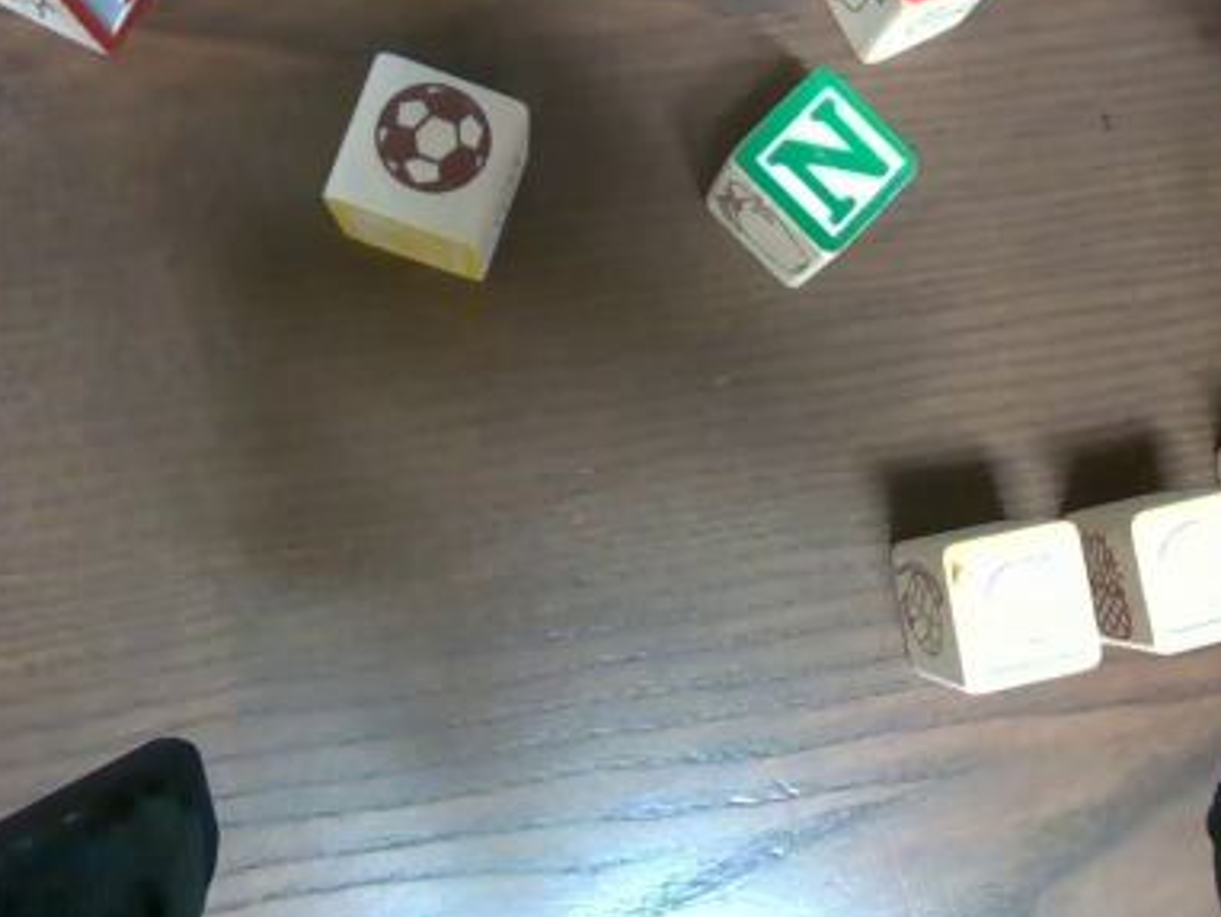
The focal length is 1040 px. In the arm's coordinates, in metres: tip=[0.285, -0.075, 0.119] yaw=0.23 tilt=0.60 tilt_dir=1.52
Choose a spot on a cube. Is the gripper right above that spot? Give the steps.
Cube: at (429, 164)
Where the gripper would land: (584, 665)
Gap right in the image ≈ -0.033 m
Gap up in the image ≈ 0.095 m
Image right, in the arm's axes = (cos(yaw), sin(yaw)) = (cos(0.23), sin(0.23)) = (0.974, 0.228)
Image up, in the arm's axes = (-sin(yaw), cos(yaw)) = (-0.228, 0.974)
Move = gap right · image right + gap up · image up = -0.033 · (0.974, 0.228) + 0.095 · (-0.228, 0.974) = (-0.054, 0.085) m
Target = tip + move = (0.285, -0.075) + (-0.054, 0.085) = (0.231, 0.010) m
Distance to move = √((-0.054)² + 0.085²) = 0.101 m
Lined up (within 0.02 m)? 0.101 ≥ 0.02, so no
